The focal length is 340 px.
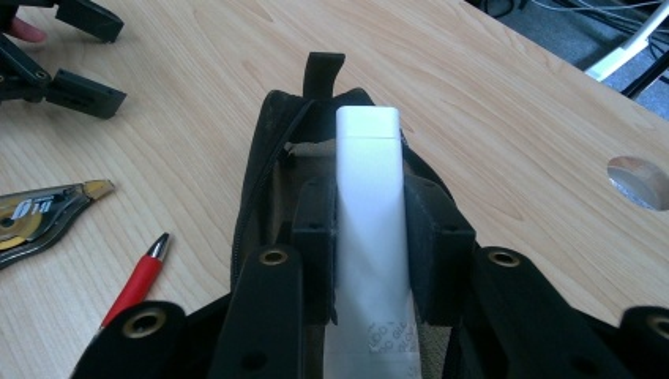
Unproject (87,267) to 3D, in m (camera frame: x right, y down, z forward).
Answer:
(-0.136, 0.043, 0.188)

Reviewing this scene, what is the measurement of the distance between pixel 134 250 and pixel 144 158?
0.067 metres

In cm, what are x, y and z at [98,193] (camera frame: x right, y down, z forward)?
(-14.1, 0.2, 20.5)

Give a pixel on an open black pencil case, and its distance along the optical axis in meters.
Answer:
(272, 166), 0.144 meters

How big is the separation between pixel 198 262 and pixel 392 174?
13.8 centimetres

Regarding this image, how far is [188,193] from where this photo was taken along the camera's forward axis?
21.8cm

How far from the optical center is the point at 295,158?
0.238m

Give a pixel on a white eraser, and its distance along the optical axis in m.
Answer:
[366,237], 0.096 m

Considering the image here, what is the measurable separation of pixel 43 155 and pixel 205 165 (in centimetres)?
10.6

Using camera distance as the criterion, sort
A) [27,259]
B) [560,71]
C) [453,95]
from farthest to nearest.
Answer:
[560,71], [453,95], [27,259]

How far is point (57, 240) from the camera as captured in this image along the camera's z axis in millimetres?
194

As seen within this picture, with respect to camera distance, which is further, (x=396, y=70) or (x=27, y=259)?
(x=396, y=70)

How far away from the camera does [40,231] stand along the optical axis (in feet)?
0.611

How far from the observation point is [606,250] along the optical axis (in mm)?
220

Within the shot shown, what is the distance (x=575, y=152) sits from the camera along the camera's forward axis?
0.264 meters

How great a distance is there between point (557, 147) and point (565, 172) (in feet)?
0.080

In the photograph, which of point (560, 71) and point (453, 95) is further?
point (560, 71)

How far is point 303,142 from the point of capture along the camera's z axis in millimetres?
221

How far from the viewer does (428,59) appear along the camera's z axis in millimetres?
312
